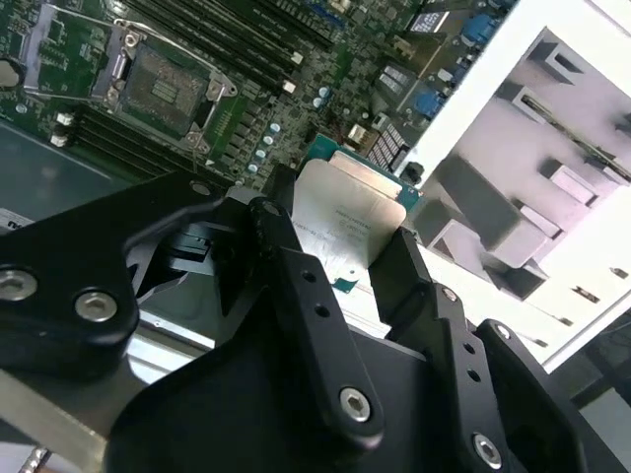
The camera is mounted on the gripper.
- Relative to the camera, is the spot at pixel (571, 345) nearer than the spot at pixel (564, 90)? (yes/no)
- no
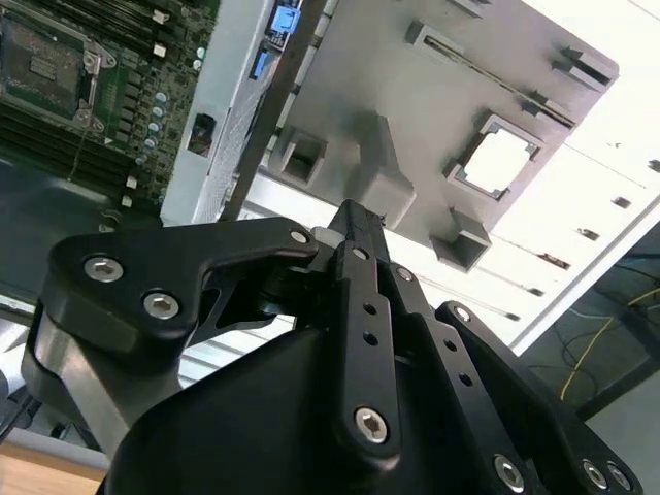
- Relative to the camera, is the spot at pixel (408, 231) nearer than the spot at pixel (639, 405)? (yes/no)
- yes
